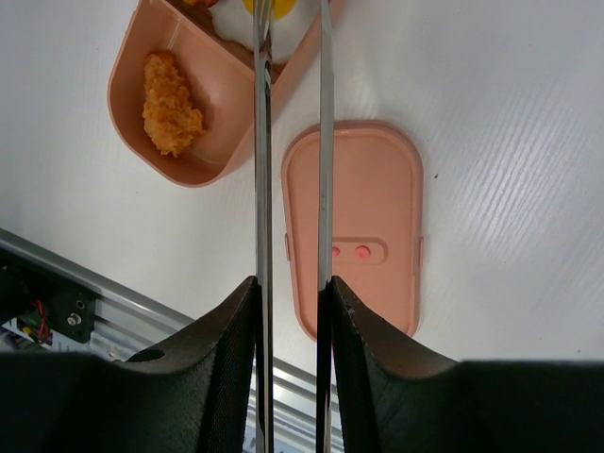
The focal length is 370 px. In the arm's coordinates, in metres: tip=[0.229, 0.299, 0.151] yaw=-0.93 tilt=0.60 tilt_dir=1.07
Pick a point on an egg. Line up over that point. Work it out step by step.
Egg: pixel (294, 14)
Going straight down, the gripper lands at: (345, 201)
Gap right in the picture ≈ -0.038 m
Gap up in the picture ≈ 0.121 m
Picture right, in the arm's axes = (cos(yaw), sin(yaw)) = (cos(-0.93), sin(-0.93)) = (0.598, -0.802)
Picture up, in the arm's axes = (-sin(yaw), cos(yaw)) = (0.802, 0.598)
Move = gap right * picture right + gap up * picture up = -0.038 * (0.598, -0.802) + 0.121 * (0.802, 0.598) = (0.074, 0.103) m
New position = tip + move = (0.229, 0.299) + (0.074, 0.103) = (0.303, 0.402) m
Distance to move = sqrt(0.074^2 + 0.103^2) = 0.127 m
Already lined up (within 0.02 m)? 0.127 >= 0.02, so no
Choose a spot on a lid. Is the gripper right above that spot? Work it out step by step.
Lid: pixel (378, 172)
Going straight down, the gripper lands at: (345, 201)
Gap right in the picture ≈ 0.023 m
Gap up in the picture ≈ 0.022 m
Picture right, in the arm's axes = (cos(yaw), sin(yaw)) = (cos(-0.93), sin(-0.93)) = (0.598, -0.802)
Picture up, in the arm's axes = (-sin(yaw), cos(yaw)) = (0.802, 0.598)
Move = gap right * picture right + gap up * picture up = 0.023 * (0.598, -0.802) + 0.022 * (0.802, 0.598) = (0.031, -0.005) m
New position = tip + move = (0.229, 0.299) + (0.031, -0.005) = (0.260, 0.294) m
Distance to move = sqrt(0.031^2 + (-0.005)^2) = 0.031 m
Lined up (within 0.02 m)? 0.031 >= 0.02, so no
